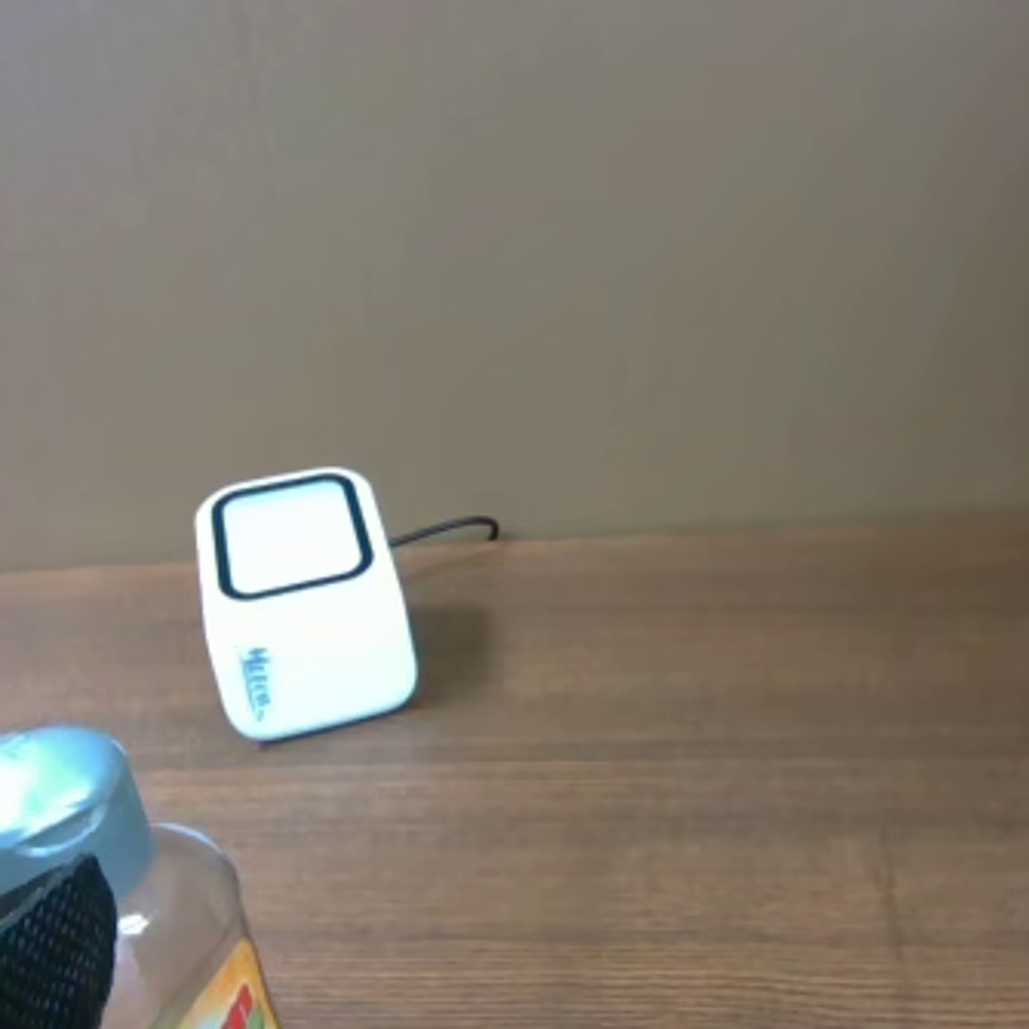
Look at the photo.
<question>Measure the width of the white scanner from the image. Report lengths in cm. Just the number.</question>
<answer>8.7</answer>
